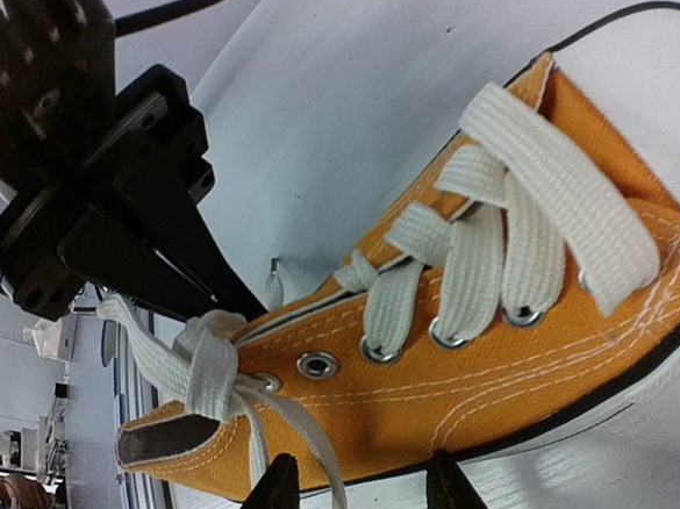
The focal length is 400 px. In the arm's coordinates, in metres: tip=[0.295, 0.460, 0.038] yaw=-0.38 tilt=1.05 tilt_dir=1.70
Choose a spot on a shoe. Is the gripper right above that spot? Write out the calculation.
Shoe: pixel (551, 273)
Spot straight below the gripper: (374, 465)
Gap right in the picture: about 0.053 m
Gap up in the picture: about 0.035 m
Picture right, in the arm's axes = (cos(yaw), sin(yaw)) = (cos(-0.38), sin(-0.38)) = (0.929, -0.371)
Picture up, in the arm's axes = (-sin(yaw), cos(yaw)) = (0.371, 0.929)
Move = gap right * picture right + gap up * picture up = 0.053 * (0.929, -0.371) + 0.035 * (0.371, 0.929) = (0.062, 0.013) m
Target = tip + move = (0.295, 0.460) + (0.062, 0.013) = (0.357, 0.473) m
Distance to move = sqrt(0.062^2 + 0.013^2) = 0.063 m
Lined up (within 0.02 m)? 0.063 >= 0.02, so no
